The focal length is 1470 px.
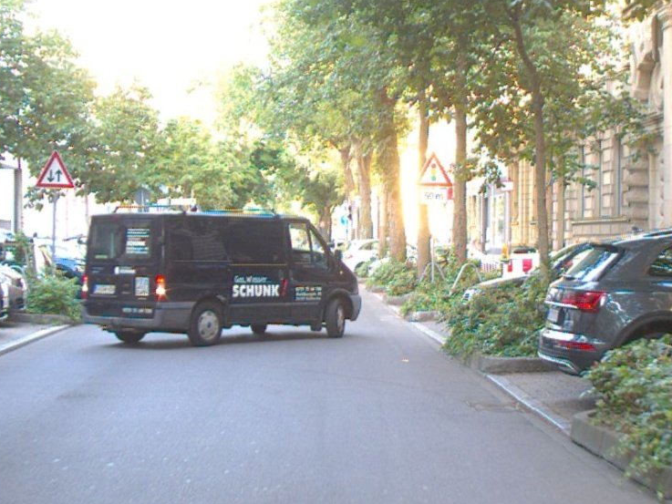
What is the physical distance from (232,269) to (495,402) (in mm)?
8023

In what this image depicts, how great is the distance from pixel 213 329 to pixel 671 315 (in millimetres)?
10135

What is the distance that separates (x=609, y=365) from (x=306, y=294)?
41.1ft

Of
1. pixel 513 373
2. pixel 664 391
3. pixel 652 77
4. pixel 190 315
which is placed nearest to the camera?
pixel 664 391

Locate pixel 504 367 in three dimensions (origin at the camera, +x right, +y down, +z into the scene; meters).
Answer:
(2.03, 1.33, 17.82)

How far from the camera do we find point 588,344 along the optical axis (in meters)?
13.5

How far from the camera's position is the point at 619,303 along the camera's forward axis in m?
13.5

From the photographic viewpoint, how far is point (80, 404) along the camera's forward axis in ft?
47.9

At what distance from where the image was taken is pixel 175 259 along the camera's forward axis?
21797 mm

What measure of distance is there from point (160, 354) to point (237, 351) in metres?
1.22

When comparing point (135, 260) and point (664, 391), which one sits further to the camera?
point (135, 260)

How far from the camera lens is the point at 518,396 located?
51.4 ft

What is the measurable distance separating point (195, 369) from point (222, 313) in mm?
4113

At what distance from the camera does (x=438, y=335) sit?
24.7m

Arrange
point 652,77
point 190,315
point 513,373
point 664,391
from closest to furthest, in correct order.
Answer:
point 664,391
point 513,373
point 190,315
point 652,77

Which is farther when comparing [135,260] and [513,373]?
[135,260]

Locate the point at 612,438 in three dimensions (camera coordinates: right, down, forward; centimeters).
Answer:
(208, 134, 1114)

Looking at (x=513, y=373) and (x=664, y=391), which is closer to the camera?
(x=664, y=391)

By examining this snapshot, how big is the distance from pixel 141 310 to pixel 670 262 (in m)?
10.1

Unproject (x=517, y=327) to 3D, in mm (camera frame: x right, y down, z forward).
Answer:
(2290, 907, 18668)

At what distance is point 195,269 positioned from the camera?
21896mm

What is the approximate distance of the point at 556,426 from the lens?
13111mm

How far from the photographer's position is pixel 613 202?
4076cm
